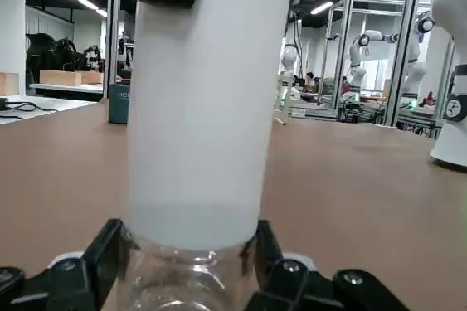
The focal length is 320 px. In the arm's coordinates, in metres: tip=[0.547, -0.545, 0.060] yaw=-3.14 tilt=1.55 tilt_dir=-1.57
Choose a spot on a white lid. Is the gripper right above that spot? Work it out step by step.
White lid: pixel (206, 89)
Spot straight below the gripper: below the picture
Offset right in the picture ≈ 0.003 m
Offset up in the picture ≈ -0.034 m (as if seen from straight overhead; perspective puts the point's pixel above the landing spot)
Picture right, in the arm's axes = (cos(yaw), sin(yaw)) = (cos(-3.14), sin(-3.14)) = (-1.000, -0.002)
Picture up, in the arm's axes = (-sin(yaw), cos(yaw)) = (0.002, -1.000)
Move = offset right * picture right + offset up * picture up = 0.003 * (-1.000, -0.002) + (-0.034) * (0.002, -1.000) = (-0.003, 0.034) m
Target = tip + move = (0.547, -0.545) + (-0.003, 0.034) = (0.544, -0.511) m
Distance to move = sqrt((-0.003)^2 + 0.034^2) = 0.034 m
Lined up (within 0.02 m)? 0.034 >= 0.02, so no
